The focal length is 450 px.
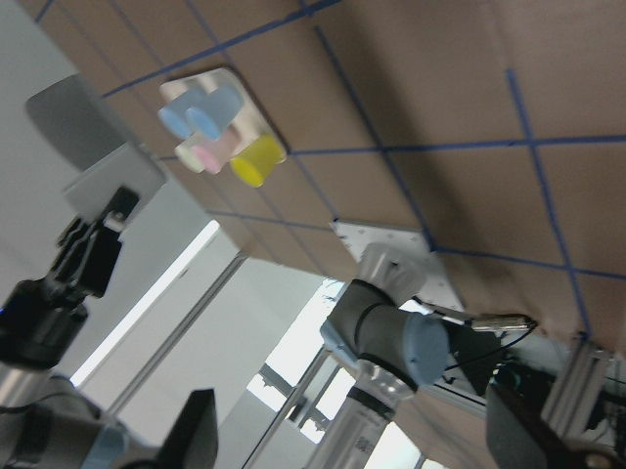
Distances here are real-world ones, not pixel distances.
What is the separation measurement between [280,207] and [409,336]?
15.55 inches

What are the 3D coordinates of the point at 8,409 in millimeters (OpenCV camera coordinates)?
(-286, 164, 421)

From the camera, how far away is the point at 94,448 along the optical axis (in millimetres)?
489

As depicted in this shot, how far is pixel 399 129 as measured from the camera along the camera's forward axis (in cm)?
58.5

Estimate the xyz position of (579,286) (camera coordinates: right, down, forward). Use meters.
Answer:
(0.374, 0.074, 0.641)

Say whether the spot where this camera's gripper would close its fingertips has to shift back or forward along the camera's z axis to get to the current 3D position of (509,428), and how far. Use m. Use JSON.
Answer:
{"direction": "back", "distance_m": 0.033}

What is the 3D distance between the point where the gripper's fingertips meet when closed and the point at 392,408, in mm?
560

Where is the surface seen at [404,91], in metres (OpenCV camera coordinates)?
(0.107, -0.172, 0.545)

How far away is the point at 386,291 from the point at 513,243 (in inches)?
8.30

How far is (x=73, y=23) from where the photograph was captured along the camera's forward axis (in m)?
0.787

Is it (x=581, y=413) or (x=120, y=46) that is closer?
(x=581, y=413)

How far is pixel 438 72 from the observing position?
50.4 centimetres

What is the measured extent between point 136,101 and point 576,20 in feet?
2.481

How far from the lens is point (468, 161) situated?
57.4cm

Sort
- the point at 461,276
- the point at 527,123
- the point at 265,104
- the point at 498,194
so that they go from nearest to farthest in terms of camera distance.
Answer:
the point at 527,123, the point at 498,194, the point at 265,104, the point at 461,276

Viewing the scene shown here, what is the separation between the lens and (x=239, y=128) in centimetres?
77.2

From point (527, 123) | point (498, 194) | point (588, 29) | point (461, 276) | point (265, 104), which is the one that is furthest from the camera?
point (461, 276)

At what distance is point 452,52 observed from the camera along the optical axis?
47.7 centimetres

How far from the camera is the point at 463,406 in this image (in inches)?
43.76

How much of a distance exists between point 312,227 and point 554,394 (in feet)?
1.630

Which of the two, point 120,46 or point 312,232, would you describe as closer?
point 120,46

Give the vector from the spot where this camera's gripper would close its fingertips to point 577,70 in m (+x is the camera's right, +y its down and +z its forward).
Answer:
(0.236, -0.212, 0.267)

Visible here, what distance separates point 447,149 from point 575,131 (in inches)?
5.69

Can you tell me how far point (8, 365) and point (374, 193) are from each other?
20.85 inches

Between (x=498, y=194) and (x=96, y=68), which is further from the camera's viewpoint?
(x=96, y=68)

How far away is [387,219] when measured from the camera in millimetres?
772

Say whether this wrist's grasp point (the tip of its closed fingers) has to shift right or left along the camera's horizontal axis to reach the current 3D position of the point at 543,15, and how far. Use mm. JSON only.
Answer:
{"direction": "right", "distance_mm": 193}
